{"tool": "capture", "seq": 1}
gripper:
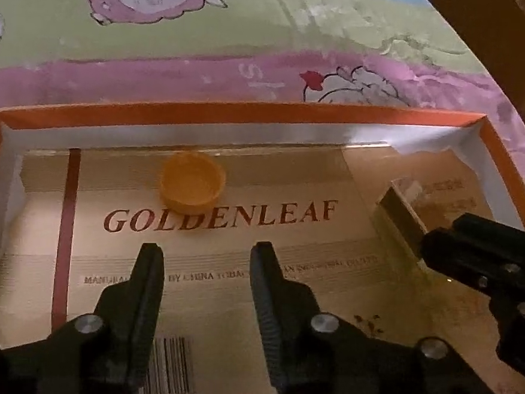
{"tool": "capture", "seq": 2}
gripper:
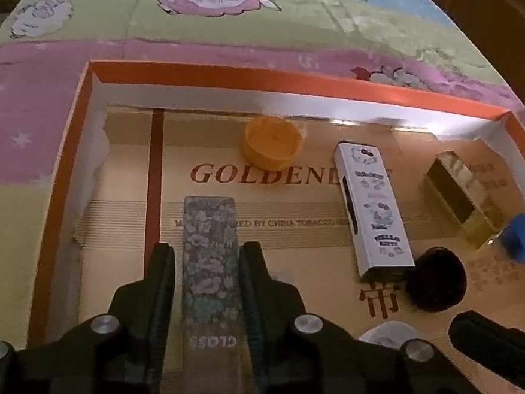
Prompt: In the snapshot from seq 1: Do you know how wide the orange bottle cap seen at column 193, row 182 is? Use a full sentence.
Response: Edge to edge, the orange bottle cap seen at column 193, row 182 spans 3.0 centimetres.

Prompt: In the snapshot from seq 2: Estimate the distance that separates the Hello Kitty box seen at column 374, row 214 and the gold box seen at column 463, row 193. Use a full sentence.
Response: The direct distance between the Hello Kitty box seen at column 374, row 214 and the gold box seen at column 463, row 193 works out to 6.7 centimetres.

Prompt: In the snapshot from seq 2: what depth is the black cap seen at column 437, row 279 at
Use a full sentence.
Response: Along the camera's viewing axis, the black cap seen at column 437, row 279 is 13.6 centimetres out.

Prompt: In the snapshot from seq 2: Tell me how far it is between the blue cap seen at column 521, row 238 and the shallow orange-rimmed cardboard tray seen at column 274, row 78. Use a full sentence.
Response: The shallow orange-rimmed cardboard tray seen at column 274, row 78 lies at a distance from the blue cap seen at column 521, row 238 of about 17.7 centimetres.

